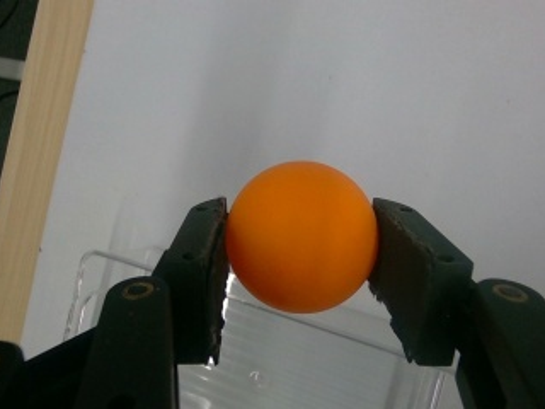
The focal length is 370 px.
Q: Work out how far the spot at pixel (84, 140) is from the camera's viewpoint. Answer in cm. Leave out the unit.
A: 36.0
Q: In the actual world, the spot at pixel (315, 297) is how far from the spot at pixel (482, 17), in cm? Leave out the unit.
A: 27.9
Q: Which would the camera see as farther away: the spot at pixel (315, 297) or the spot at pixel (138, 224)?
A: spot at pixel (138, 224)
